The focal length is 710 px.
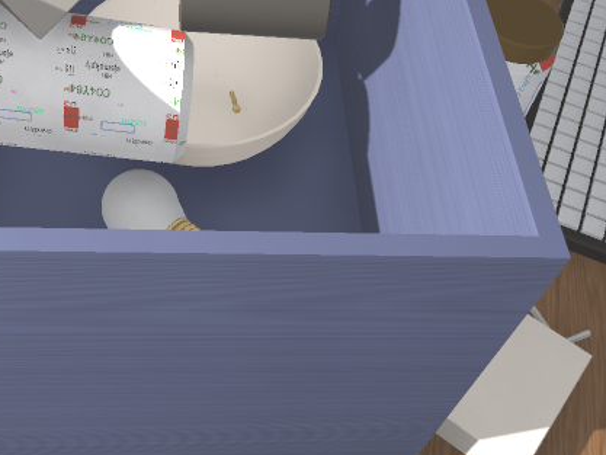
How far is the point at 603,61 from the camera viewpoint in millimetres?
659

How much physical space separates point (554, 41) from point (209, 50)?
268mm

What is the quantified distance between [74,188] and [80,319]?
10.88 inches

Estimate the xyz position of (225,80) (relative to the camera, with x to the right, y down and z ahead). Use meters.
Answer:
(-0.063, -0.119, 0.594)

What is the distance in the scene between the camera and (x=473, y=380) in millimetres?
327

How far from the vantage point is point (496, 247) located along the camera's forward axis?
0.25 m

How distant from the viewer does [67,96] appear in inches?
15.26

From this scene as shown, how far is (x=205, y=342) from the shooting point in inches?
11.02

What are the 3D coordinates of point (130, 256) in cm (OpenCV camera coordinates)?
(-5.6, 1.0, 23.0)

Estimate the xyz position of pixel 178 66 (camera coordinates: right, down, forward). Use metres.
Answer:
(-0.069, -0.088, 0.401)

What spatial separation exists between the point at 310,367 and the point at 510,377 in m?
0.19

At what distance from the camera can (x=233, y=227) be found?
51.2cm

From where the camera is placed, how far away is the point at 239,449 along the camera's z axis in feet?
1.25

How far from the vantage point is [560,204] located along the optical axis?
55.1 centimetres

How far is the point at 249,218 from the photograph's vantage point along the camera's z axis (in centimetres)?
51.8
